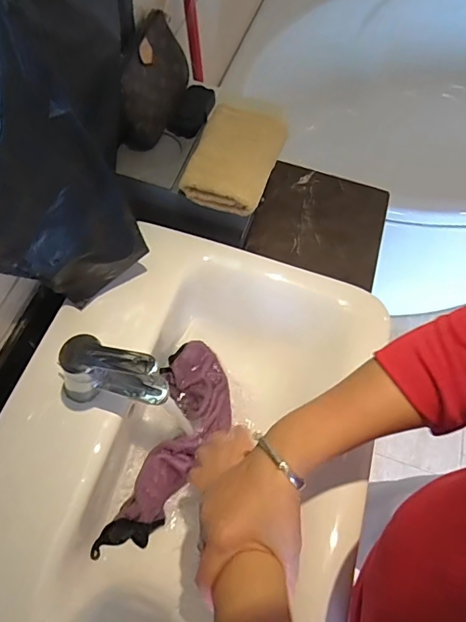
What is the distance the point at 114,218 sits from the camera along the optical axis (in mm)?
527

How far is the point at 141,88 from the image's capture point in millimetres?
687

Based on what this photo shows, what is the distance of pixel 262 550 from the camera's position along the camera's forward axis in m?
0.377

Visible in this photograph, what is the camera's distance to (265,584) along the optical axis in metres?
0.368

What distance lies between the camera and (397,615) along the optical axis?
298 mm

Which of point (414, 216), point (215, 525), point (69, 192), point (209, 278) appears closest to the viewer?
point (215, 525)

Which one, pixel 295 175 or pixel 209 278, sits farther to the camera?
pixel 295 175

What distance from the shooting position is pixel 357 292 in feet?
2.188

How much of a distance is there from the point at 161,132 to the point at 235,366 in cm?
39.4

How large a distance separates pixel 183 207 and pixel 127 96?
0.175m

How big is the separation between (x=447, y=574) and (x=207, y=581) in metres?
0.198

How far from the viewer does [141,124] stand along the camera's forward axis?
2.257ft

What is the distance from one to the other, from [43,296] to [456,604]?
1.860ft

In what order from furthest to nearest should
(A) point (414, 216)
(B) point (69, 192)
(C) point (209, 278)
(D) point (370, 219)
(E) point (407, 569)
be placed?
1. (A) point (414, 216)
2. (D) point (370, 219)
3. (C) point (209, 278)
4. (B) point (69, 192)
5. (E) point (407, 569)

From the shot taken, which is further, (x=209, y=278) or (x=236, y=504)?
(x=209, y=278)

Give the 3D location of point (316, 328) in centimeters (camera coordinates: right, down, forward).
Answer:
(12.2, 2.5, 68.5)

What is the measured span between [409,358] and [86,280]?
0.387 metres

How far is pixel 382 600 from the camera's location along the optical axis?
33.9 cm

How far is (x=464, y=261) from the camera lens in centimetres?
143.9

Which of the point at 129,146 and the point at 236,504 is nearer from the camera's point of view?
the point at 236,504

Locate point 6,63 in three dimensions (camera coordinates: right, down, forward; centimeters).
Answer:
(-18.1, -19.7, 35.4)

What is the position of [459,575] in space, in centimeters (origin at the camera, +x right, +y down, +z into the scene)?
(11.8, 13.8, 24.6)
